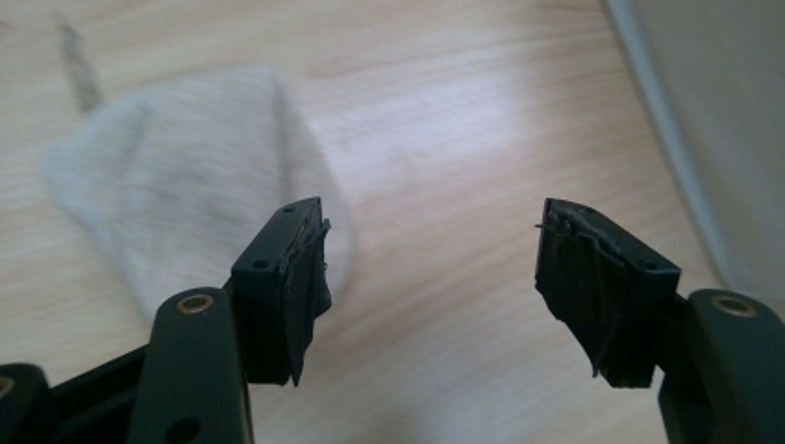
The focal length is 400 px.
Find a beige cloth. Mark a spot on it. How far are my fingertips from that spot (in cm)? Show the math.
Where the fingertips would meet: at (429, 245), depth ≈ 11.2 cm
Beige cloth: at (186, 160), depth ≈ 16.3 cm
Forward = object depth − fingertip depth = 16.3 − 11.2 = 5.1 cm
Right of the fingertips ≈ -9.4 cm
Down from the fingertips ≈ -3.2 cm
Distance = √(forward² + right² + down²) = √(5.1² + (-9.4)² + (-3.2)²) = 11.2 cm
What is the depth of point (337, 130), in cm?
17.4
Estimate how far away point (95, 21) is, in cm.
16.2
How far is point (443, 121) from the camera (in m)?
0.182
